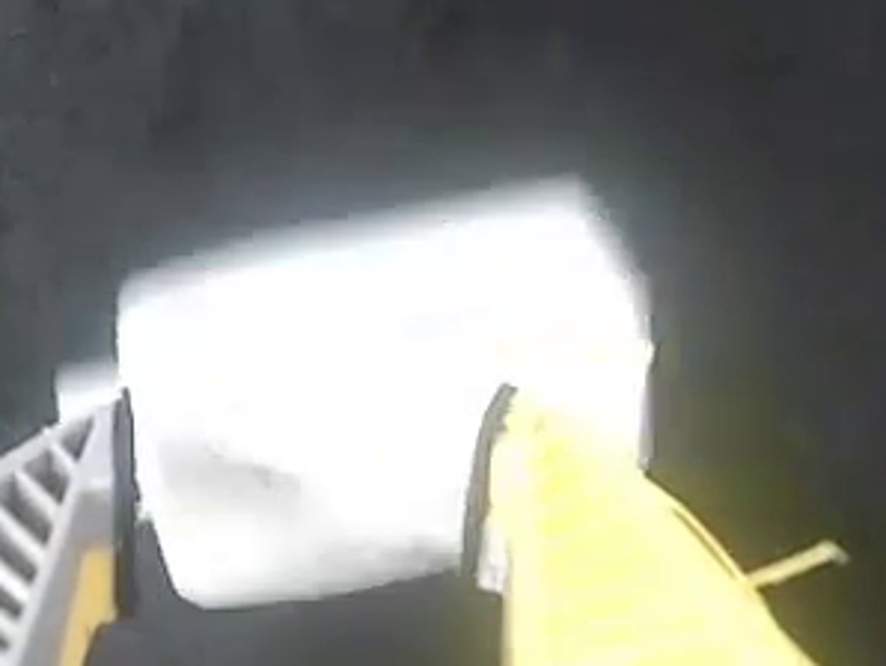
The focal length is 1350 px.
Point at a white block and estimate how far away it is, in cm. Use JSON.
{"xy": [376, 373], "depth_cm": 13.8}
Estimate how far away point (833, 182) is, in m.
0.152
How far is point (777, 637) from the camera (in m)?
0.095
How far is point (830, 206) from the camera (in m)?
0.152
